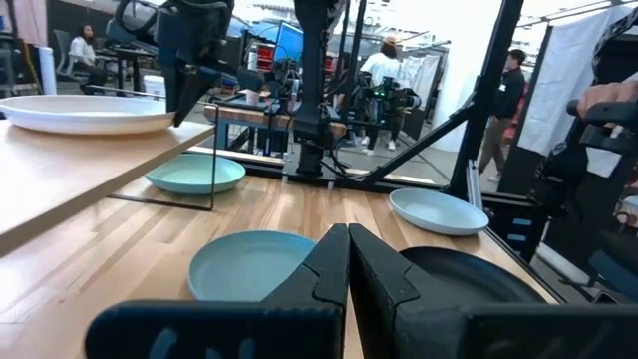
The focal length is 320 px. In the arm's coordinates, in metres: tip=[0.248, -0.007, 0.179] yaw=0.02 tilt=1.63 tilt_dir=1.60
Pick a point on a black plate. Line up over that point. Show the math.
Black plate: pixel (485, 284)
Spot straight below the gripper: below the image
Offset right in the image ≈ 0.246 m
Offset up in the image ≈ 0.288 m
Image right, in the arm's axes = (cos(yaw), sin(yaw)) = (cos(0.02), sin(0.02)) = (1.000, 0.020)
Image up, in the arm's axes = (-sin(yaw), cos(yaw)) = (-0.020, 1.000)
Move = offset right × image right + offset up × image up = 0.246 × (1.000, 0.020) + 0.288 × (-0.020, 1.000) = (0.240, 0.293) m
Target = tip + move = (0.248, -0.007) + (0.240, 0.293) = (0.488, 0.286) m
Distance to move = √(0.240² + 0.293²) = 0.379 m
Lined up before moving (within 0.02 m)? 0.379 ≥ 0.02, so no
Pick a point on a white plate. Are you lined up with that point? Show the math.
White plate: pixel (70, 116)
Spot straight below the gripper: below the image
Offset right in the image ≈ -0.263 m
Offset up in the image ≈ 0.225 m
Image right, in the arm's axes = (cos(yaw), sin(yaw)) = (cos(0.02), sin(0.02)) = (1.000, 0.020)
Image up, in the arm's axes = (-sin(yaw), cos(yaw)) = (-0.020, 1.000)
Move = offset right × image right + offset up × image up = -0.263 × (1.000, 0.020) + 0.225 × (-0.020, 1.000) = (-0.268, 0.220) m
Target = tip + move = (0.248, -0.007) + (-0.268, 0.220) = (-0.020, 0.213) m
Distance to move = √((-0.268)² + 0.220²) = 0.347 m
Lined up (within 0.02 m)? 0.347 ≥ 0.02, so no
